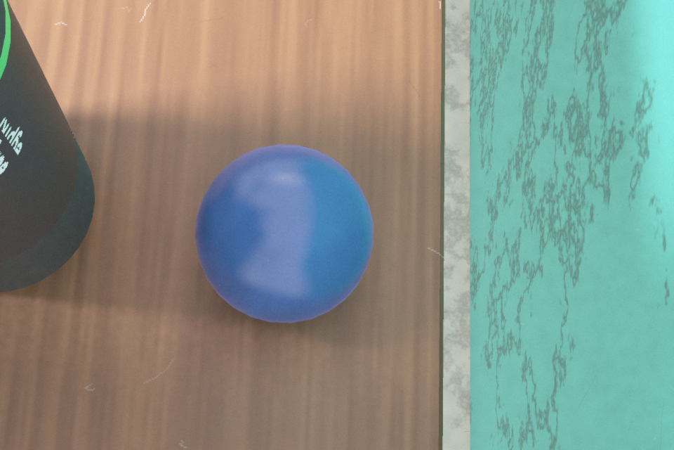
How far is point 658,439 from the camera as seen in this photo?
1.945 ft

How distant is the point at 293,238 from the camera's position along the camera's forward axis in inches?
14.08

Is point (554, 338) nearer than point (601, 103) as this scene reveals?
No

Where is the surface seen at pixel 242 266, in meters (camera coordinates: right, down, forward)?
(-0.033, 0.015, 0.362)

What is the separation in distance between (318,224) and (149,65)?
0.425ft

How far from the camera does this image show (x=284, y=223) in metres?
0.358

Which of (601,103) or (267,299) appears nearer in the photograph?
(267,299)

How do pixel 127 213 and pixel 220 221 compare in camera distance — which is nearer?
pixel 220 221

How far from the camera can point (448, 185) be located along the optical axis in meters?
1.249

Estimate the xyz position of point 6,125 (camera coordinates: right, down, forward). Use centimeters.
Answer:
(-9.5, -2.9, 29.9)

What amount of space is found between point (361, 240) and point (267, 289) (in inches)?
1.51

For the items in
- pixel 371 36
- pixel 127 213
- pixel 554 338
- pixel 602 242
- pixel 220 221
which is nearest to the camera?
pixel 220 221

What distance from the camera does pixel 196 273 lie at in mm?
418

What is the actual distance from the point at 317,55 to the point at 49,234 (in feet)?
0.463

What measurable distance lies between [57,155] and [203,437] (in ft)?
0.406

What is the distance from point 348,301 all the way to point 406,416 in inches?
2.01

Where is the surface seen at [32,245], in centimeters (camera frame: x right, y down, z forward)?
(-11.0, 0.7, 37.6)

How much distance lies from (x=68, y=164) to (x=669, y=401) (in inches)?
14.60

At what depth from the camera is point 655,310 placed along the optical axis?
1.998 feet

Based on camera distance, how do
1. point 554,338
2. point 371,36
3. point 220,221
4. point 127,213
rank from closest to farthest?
point 220,221
point 127,213
point 371,36
point 554,338

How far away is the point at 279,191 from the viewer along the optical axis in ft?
1.184

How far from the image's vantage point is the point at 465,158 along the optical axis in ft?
4.136

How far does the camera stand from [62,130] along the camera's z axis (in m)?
0.358
